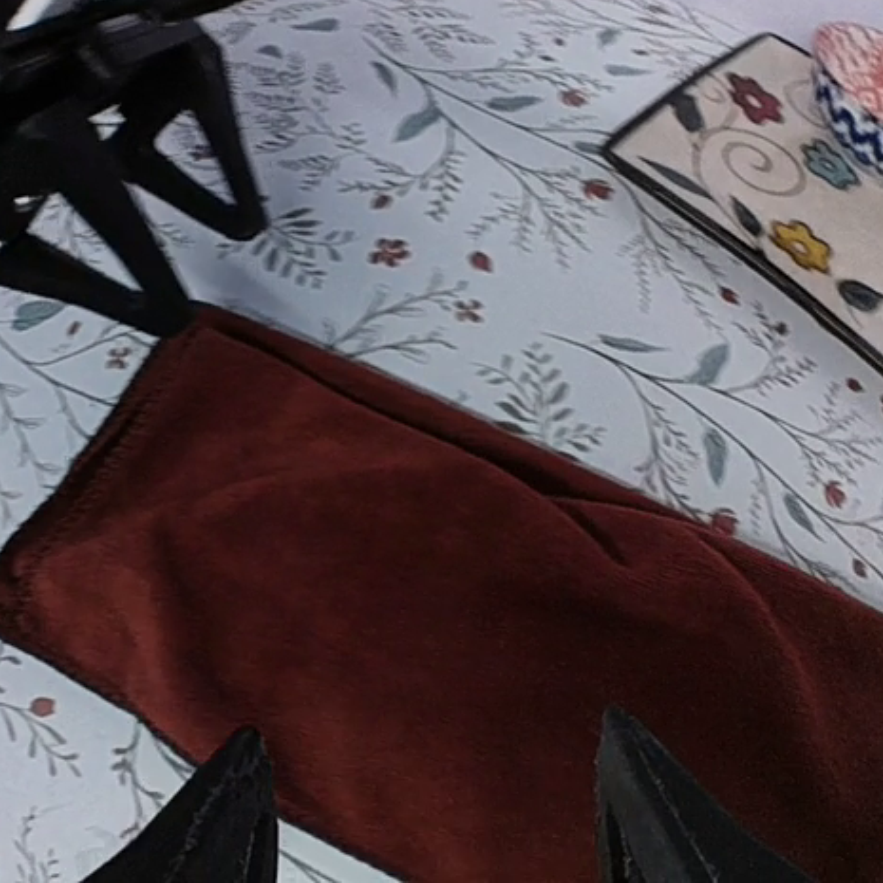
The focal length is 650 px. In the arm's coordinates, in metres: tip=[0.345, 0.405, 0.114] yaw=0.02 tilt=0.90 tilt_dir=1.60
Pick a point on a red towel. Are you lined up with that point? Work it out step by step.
Red towel: at (291, 545)
Where the gripper would land if lowered straight down: (440, 740)
Offset right in the picture ≈ -0.046 m
Offset up in the picture ≈ 0.062 m
Picture right, in the arm's axes = (cos(yaw), sin(yaw)) = (cos(0.02), sin(0.02)) = (1.000, 0.020)
Picture up, in the arm's axes = (-sin(yaw), cos(yaw)) = (-0.020, 1.000)
Move = offset right × picture right + offset up × picture up = -0.046 × (1.000, 0.020) + 0.062 × (-0.020, 1.000) = (-0.047, 0.061) m
Goal = tip + move = (0.345, 0.405) + (-0.047, 0.061) = (0.298, 0.466) m
Distance to move = √((-0.047)² + 0.061²) = 0.077 m
Lined up (within 0.02 m)? 0.077 ≥ 0.02, so no
